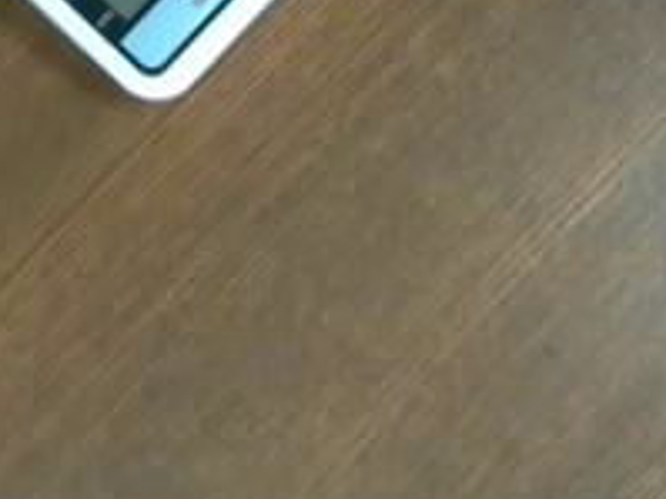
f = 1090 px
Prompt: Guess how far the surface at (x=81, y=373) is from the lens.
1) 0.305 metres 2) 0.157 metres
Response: 1

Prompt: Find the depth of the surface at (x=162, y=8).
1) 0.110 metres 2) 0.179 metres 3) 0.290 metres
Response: 3

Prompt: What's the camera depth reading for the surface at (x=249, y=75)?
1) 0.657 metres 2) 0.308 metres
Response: 2

